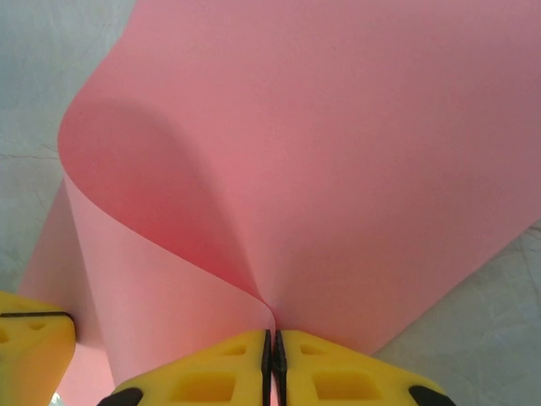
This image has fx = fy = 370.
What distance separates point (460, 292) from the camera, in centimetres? 7.3 cm
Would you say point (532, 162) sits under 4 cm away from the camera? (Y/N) N
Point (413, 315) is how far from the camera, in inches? 3.1 in
